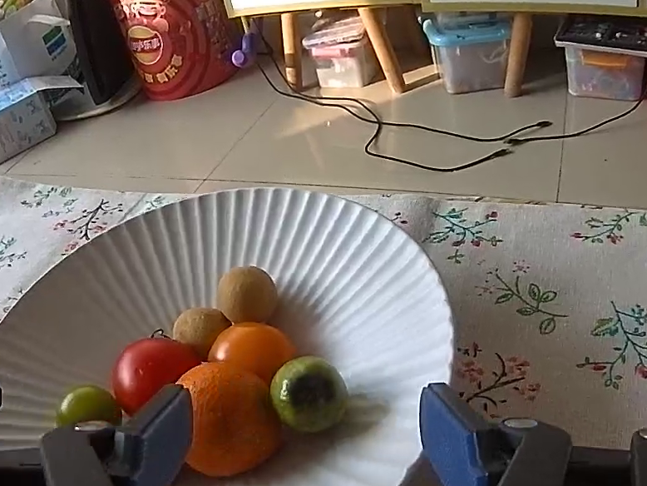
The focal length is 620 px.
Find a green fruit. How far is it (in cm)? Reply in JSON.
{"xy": [308, 391], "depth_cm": 20.6}
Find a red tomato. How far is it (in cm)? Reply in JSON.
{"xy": [155, 361], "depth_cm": 23.7}
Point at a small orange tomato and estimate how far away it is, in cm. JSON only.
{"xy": [257, 346], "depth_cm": 23.9}
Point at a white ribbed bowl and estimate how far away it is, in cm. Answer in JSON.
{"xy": [363, 297], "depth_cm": 25.6}
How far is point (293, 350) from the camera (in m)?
0.246
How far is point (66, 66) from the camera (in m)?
1.541
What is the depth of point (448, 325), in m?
0.212
